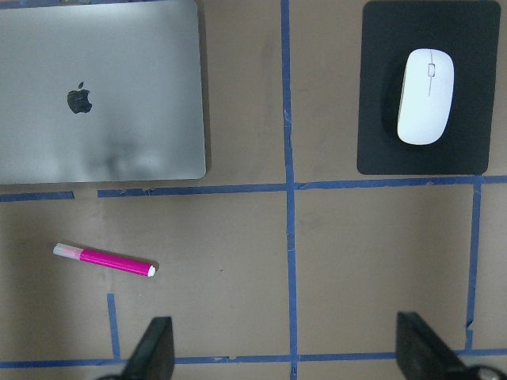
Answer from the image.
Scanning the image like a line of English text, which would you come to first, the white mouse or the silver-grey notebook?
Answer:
the silver-grey notebook
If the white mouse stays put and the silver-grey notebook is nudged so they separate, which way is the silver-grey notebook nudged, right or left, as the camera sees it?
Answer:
left
